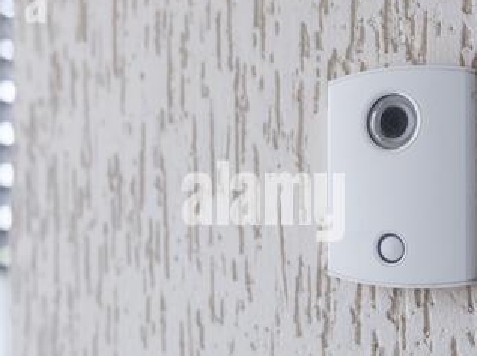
- camera to the doorbell camera lens located at <391, 122> distance pls
Report lengths in cm.
- Depth: 50.5 cm.
- camera to the doorbell housing located at <405, 176> distance pls
Report lengths in cm.
- Depth: 49.5 cm.
- camera to point <375, 256> distance pls
Report lengths in cm.
- Depth: 50.9 cm.
- camera to point <382, 57> distance pls
Report lengths in cm.
- Depth: 52.7 cm.
- camera to point <447, 184> distance pls
Report lengths in cm.
- Depth: 48.9 cm.
- camera to point <291, 171> distance pls
Report lengths in cm.
- Depth: 56.0 cm.
